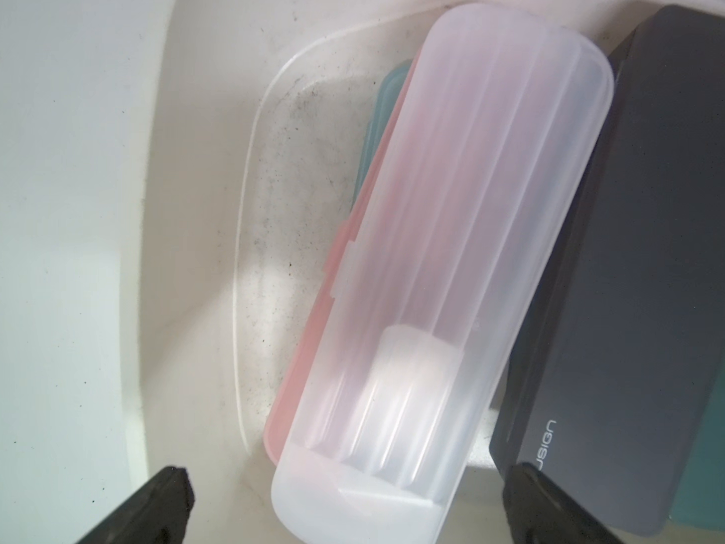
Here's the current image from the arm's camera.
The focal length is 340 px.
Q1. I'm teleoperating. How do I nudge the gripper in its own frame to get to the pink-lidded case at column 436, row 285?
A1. Right 3.5 centimetres, up 2.8 centimetres, forward 6.0 centimetres

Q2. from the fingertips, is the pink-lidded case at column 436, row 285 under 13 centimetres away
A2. Yes

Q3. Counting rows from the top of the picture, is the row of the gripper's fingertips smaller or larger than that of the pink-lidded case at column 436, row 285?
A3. Larger

